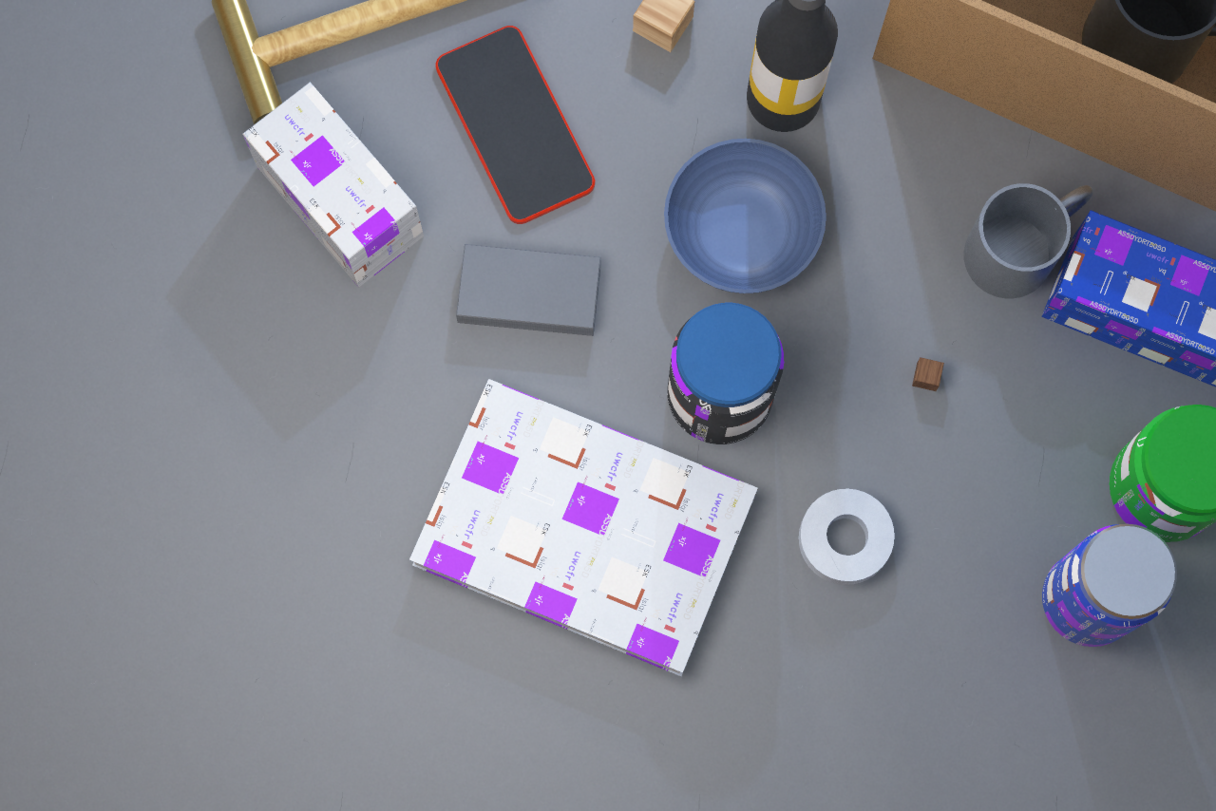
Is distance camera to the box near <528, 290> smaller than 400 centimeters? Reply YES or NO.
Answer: YES.
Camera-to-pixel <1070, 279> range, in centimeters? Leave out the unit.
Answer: 178
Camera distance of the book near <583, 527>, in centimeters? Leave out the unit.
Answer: 178
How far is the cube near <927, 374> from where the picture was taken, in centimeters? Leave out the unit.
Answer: 181
